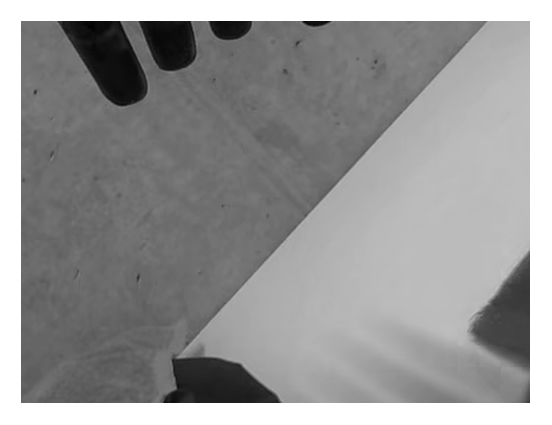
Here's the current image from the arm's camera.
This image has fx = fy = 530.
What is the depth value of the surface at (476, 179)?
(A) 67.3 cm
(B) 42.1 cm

B

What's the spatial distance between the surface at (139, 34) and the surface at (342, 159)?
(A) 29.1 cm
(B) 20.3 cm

A

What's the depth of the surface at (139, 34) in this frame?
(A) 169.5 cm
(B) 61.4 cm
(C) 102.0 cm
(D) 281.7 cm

B

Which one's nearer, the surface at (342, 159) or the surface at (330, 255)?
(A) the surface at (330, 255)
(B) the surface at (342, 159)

A

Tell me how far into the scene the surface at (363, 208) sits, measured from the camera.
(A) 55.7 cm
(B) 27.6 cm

A

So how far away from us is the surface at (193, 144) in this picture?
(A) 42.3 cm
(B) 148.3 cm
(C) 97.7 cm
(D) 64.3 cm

D

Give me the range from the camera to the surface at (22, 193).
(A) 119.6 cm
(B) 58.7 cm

B

